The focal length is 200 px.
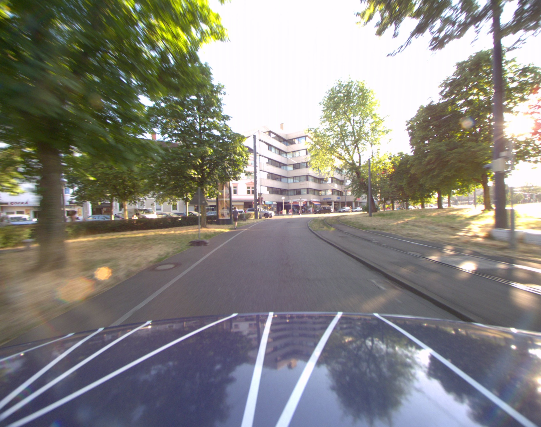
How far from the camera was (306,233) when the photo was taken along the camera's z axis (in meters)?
13.4

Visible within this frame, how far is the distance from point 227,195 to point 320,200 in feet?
176

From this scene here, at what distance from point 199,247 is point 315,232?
24.3ft

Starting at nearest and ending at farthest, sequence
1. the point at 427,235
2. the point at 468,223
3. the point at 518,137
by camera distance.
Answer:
1. the point at 427,235
2. the point at 468,223
3. the point at 518,137

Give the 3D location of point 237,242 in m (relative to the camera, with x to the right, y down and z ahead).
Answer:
(-1.64, 1.44, 10.06)

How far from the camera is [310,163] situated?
3717 centimetres

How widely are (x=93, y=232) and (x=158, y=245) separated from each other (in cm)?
708

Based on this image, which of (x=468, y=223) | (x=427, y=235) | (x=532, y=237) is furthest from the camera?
(x=468, y=223)

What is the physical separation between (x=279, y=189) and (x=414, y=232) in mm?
57241

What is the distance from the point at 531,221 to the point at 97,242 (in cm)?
2133

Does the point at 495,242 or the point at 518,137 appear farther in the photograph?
the point at 518,137

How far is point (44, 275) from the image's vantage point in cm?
430

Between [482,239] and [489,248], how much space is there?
1652mm

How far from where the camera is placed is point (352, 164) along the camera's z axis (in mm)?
30751

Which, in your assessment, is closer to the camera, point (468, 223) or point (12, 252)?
point (12, 252)

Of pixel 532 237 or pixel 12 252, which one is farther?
pixel 12 252

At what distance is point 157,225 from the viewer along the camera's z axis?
15.3 metres

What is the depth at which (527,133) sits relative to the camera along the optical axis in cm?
1792

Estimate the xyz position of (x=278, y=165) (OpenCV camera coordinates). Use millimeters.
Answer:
(2441, -15650, 65975)

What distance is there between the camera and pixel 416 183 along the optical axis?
27.9 metres

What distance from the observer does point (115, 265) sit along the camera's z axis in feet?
18.6

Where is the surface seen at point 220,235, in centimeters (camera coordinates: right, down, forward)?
(-313, 137, 1265)

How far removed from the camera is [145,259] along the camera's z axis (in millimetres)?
6694
